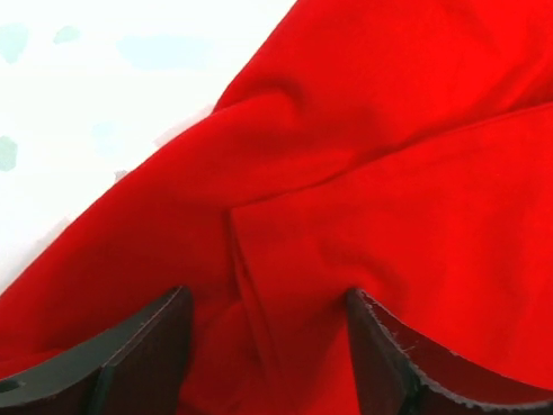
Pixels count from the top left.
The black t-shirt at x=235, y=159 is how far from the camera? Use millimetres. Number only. not in the image
Point to the red t-shirt. x=431, y=176
Estimate how far from the lens the surface at x=321, y=7 is. Use millimetres. Number only. 139
The surface at x=464, y=36 — depth? Use millimetres. Number only. 148
